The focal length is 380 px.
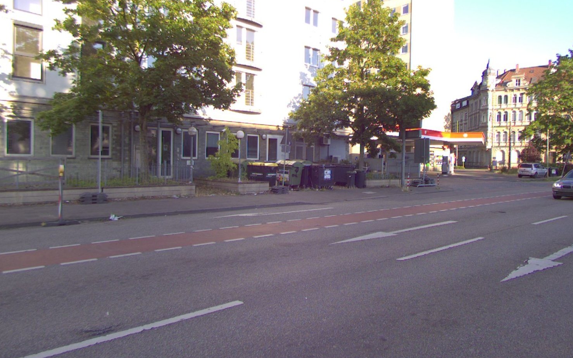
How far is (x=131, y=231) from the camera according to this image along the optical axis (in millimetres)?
8616

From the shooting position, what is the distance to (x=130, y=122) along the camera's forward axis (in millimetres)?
19504

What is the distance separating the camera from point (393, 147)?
26618mm

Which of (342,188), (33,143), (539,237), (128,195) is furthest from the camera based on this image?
(342,188)

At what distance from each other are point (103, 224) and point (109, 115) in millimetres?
9878

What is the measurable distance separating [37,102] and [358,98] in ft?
50.1

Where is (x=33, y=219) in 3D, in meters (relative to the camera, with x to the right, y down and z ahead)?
(-6.49, 0.99, 9.91)

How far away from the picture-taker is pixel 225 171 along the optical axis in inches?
749

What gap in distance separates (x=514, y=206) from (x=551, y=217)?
275 cm

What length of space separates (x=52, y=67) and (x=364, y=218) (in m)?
12.5

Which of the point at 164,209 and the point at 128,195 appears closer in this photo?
the point at 164,209

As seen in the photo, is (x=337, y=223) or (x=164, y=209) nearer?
(x=337, y=223)

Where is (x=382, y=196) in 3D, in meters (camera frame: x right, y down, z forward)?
(4.68, 0.79, 18.83)

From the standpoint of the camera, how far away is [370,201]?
52.0ft

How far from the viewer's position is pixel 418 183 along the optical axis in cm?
2481

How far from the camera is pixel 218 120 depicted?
2304 cm

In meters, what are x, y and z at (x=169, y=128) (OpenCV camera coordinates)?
(-6.46, -2.69, 21.09)

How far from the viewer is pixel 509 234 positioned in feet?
26.8

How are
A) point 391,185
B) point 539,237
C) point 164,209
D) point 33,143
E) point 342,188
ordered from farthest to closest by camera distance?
point 391,185 → point 342,188 → point 33,143 → point 164,209 → point 539,237

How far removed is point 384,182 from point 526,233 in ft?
49.6

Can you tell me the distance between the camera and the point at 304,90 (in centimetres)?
3090

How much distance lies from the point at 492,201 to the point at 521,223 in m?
6.08

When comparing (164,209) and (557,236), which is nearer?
(557,236)
